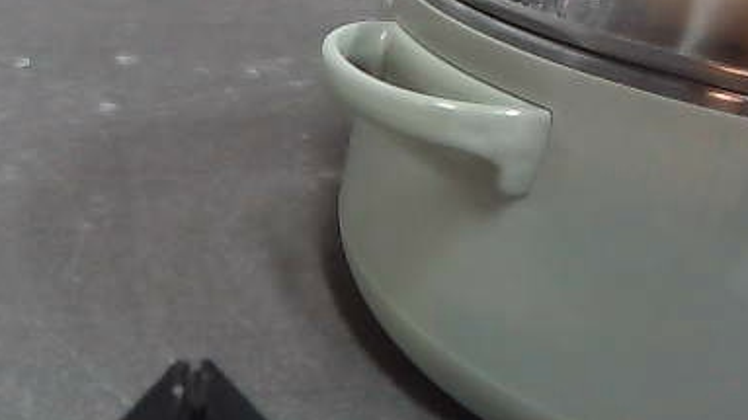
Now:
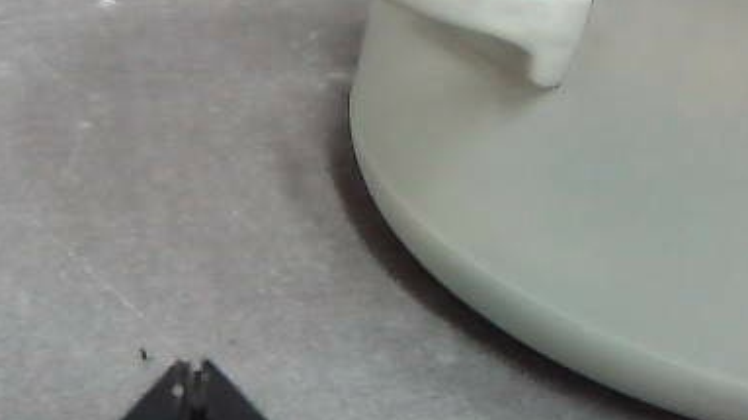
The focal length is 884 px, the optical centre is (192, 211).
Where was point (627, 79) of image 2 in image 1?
[589, 189]
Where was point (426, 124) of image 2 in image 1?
[408, 227]
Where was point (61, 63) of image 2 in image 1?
[64, 166]
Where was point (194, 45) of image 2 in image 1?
[191, 147]
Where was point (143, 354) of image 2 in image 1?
out of view
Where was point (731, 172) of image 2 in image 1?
[691, 276]
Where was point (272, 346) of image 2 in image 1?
out of view
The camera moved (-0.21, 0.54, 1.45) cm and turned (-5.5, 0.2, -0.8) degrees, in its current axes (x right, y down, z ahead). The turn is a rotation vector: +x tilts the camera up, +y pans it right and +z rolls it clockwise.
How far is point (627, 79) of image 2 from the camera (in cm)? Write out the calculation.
Match in image 1: (589, 189)
Lens distortion: small
Without the rotation = (589, 189) rotated by (5.5, -0.2, 0.8) degrees = (589, 109)
Parallax in x = 589 - 627 = -38 px
Pixels from centre = 589 - 192 = 397 px
Depth = (focal length × move right - pixels from centre × move ahead) / parallax = (884 × (-0.21) - 397 × 1.45) / (-38) = (-185.64 - 575.65) / (-38) = -761.29 / (-38) = 20.0 cm
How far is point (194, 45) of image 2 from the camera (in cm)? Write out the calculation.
Match in image 1: (191, 147)
Lens distortion: small
Without the rotation = (191, 147) rotated by (5.5, -0.2, 0.8) degrees = (189, 61)
Parallax in y = 61 - 45 = 16 px
Pixels from centre = 61 - 211 = -150 px
Depth = (focal length × move down - pixels from centre × move ahead) / parallax = (884 × 0.54 - (-150) × 1.45) / 16 = (477.36 - (-217.5)) / 16 = 694.86 / 16 = 43.4 cm
